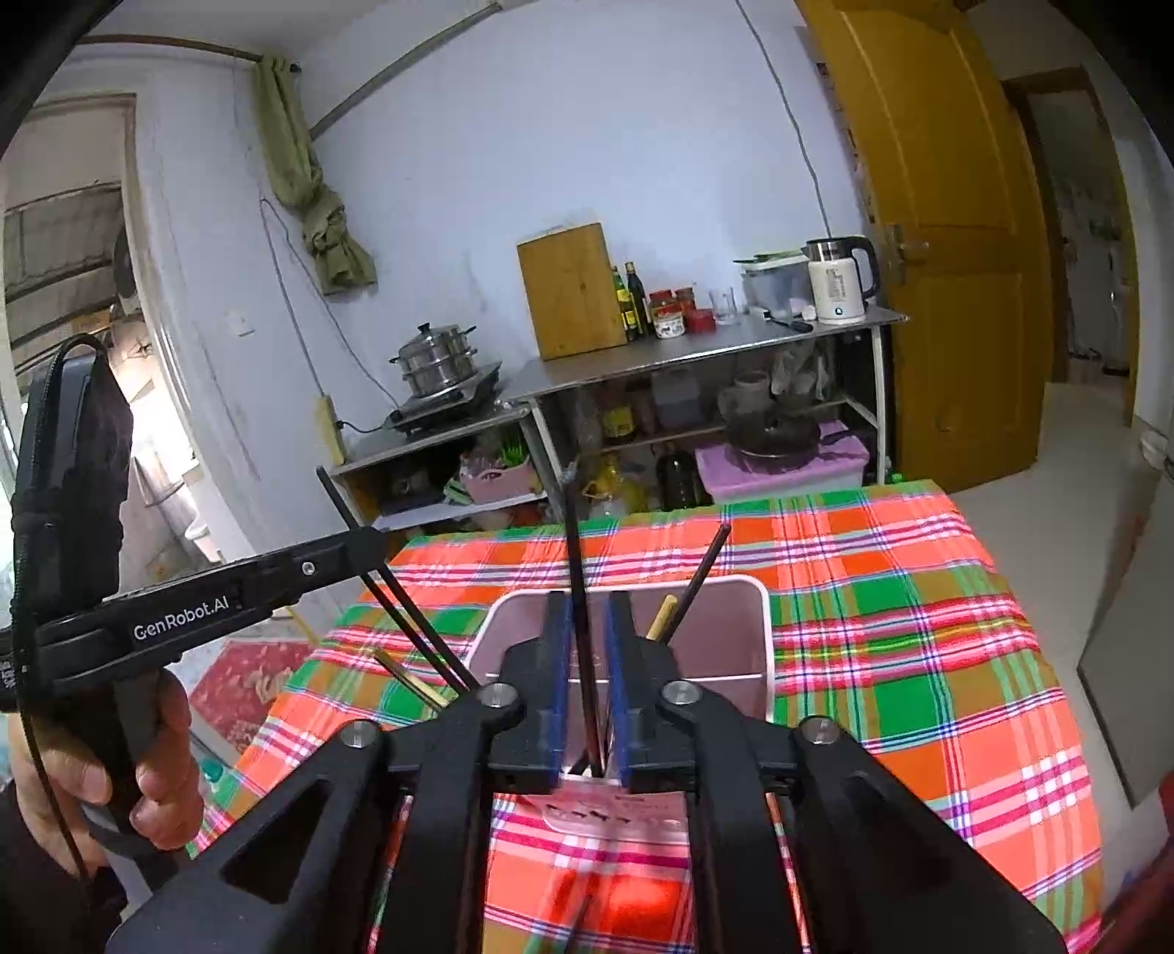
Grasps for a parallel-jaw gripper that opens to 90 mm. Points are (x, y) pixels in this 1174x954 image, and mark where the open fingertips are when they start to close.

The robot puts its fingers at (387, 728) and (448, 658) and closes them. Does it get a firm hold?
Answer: Yes

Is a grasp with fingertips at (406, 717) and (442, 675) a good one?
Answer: Yes

